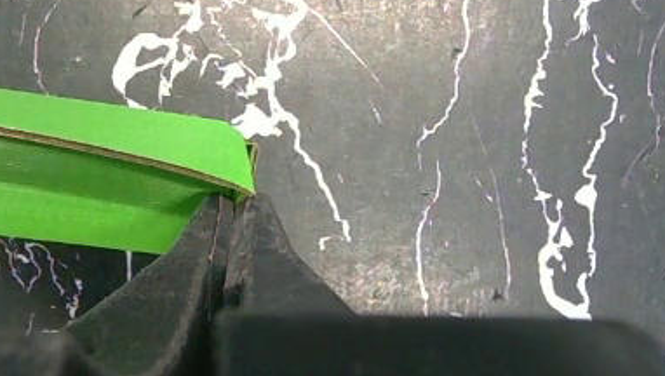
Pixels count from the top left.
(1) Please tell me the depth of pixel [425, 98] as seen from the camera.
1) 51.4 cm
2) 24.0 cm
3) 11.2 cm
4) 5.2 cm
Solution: 2)
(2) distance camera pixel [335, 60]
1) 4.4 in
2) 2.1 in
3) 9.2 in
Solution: 3)
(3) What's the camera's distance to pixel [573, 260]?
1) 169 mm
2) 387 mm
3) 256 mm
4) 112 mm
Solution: 3)
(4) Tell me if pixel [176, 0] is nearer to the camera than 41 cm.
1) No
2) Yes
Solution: 2)
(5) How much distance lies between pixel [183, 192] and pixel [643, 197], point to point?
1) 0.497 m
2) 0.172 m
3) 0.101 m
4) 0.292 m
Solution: 2)
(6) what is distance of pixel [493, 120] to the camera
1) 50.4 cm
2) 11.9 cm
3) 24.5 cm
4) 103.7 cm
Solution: 3)
